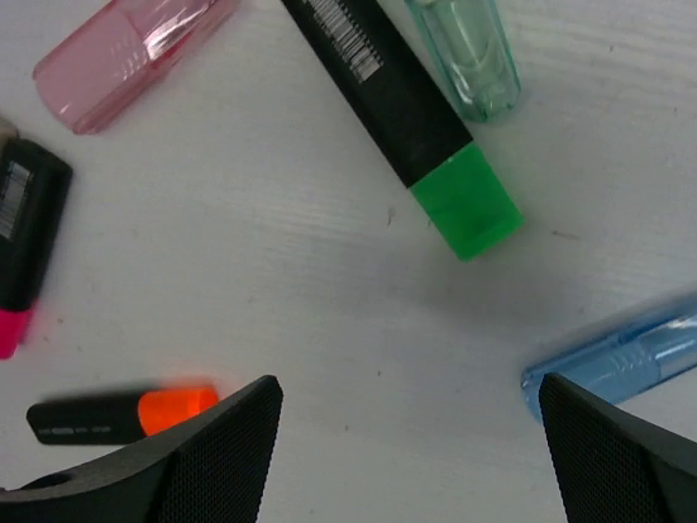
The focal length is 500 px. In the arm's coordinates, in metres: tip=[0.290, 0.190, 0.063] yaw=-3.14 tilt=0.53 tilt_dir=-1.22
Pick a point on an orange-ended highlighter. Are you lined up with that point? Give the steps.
Orange-ended highlighter: pixel (120, 415)
Going straight down, the gripper lands at: (437, 310)
Error right in the picture ≈ -0.145 m
Error up in the picture ≈ -0.058 m
Picture right, in the arm's axes = (cos(yaw), sin(yaw)) = (cos(-3.14), sin(-3.14)) = (-1.000, -0.002)
Picture up, in the arm's axes = (-sin(yaw), cos(yaw)) = (0.002, -1.000)
Move = error right * picture right + error up * picture up = -0.145 * (-1.000, -0.002) + (-0.058) * (0.002, -1.000) = (0.145, 0.058) m
Goal = tip + move = (0.290, 0.190) + (0.145, 0.058) = (0.435, 0.248) m
Distance to move = sqrt(0.145^2 + 0.058^2) = 0.156 m
Lined up (within 0.02 m)? 0.156 >= 0.02, so no
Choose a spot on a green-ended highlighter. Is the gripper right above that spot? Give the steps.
Green-ended highlighter: pixel (405, 120)
Going straight down, the gripper lands at: (437, 310)
Error right in the picture ≈ -0.009 m
Error up in the picture ≈ 0.070 m
Picture right, in the arm's axes = (cos(yaw), sin(yaw)) = (cos(-3.14), sin(-3.14)) = (-1.000, -0.002)
Picture up, in the arm's axes = (-sin(yaw), cos(yaw)) = (0.002, -1.000)
Move = error right * picture right + error up * picture up = -0.009 * (-1.000, -0.002) + 0.070 * (0.002, -1.000) = (0.009, -0.070) m
Goal = tip + move = (0.290, 0.190) + (0.009, -0.070) = (0.299, 0.120) m
Distance to move = sqrt(0.009^2 + (-0.070)^2) = 0.071 m
Lined up (within 0.02 m)? 0.071 >= 0.02, so no
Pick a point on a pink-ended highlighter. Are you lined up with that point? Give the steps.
Pink-ended highlighter: pixel (19, 242)
Going straight down, the gripper lands at: (437, 310)
Error right in the picture ≈ -0.172 m
Error up in the picture ≈ 0.023 m
Picture right, in the arm's axes = (cos(yaw), sin(yaw)) = (cos(-3.14), sin(-3.14)) = (-1.000, -0.002)
Picture up, in the arm's axes = (-sin(yaw), cos(yaw)) = (0.002, -1.000)
Move = error right * picture right + error up * picture up = -0.172 * (-1.000, -0.002) + 0.023 * (0.002, -1.000) = (0.172, -0.023) m
Goal = tip + move = (0.290, 0.190) + (0.172, -0.023) = (0.462, 0.167) m
Distance to move = sqrt(0.172^2 + (-0.023)^2) = 0.174 m
Lined up (within 0.02 m)? 0.174 >= 0.02, so no
